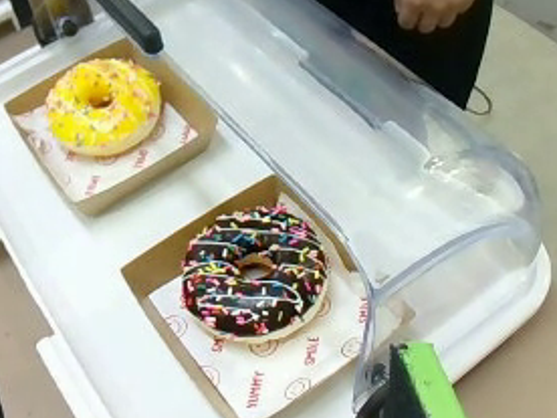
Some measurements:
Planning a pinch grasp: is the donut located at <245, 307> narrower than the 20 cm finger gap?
Yes.
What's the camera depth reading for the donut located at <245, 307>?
Somewhere near 43.5 cm.
